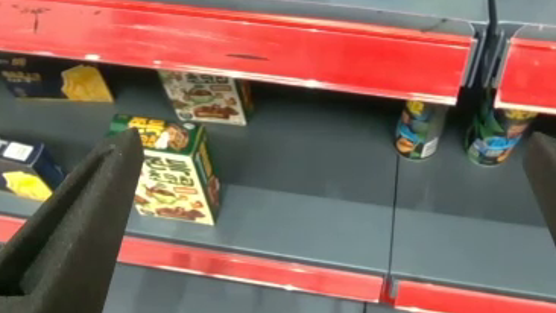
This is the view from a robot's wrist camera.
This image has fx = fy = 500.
Less than 20 in between the lens and point (537, 85)? Yes or no?

yes

Less than 20 in between the lens and point (334, 192)? Yes or no?

no

Less than 60 in between the lens and point (205, 222)? Yes or no?

yes

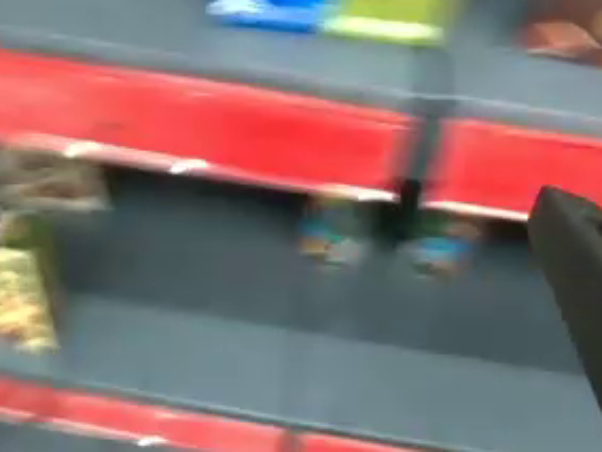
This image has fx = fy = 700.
Less than 13 in between the lens and point (223, 293)? Yes or no?

no

Less than 10 in between the lens and point (71, 370)? Yes or no?

no

Less than 40 in between the lens and point (562, 408)? Yes or no?

yes

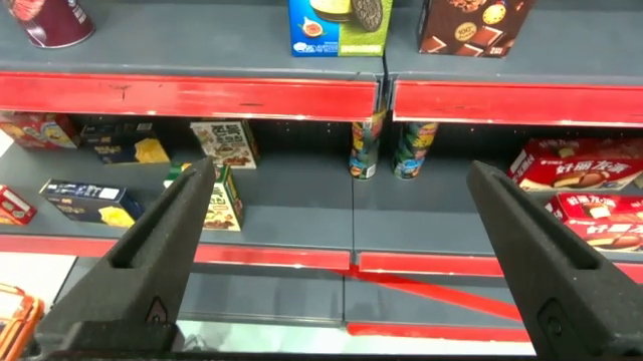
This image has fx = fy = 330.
Less than 10 in between the lens and point (378, 179)? Yes or no?

no

Less than 12 in between the lens and point (545, 174)? Yes or no?

no

Less than 70 in between the lens and point (87, 176)? Yes or no?

yes

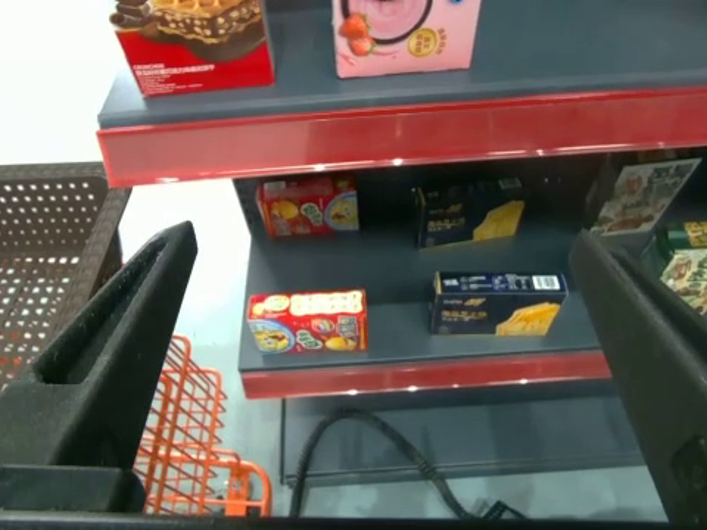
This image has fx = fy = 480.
Less than 60 in between the lens and point (662, 181)? Yes or no?

yes

Less than 5 in between the lens and point (178, 81)? Yes or no?

no

Less than 6 in between the lens and point (519, 139)? Yes or no?

no

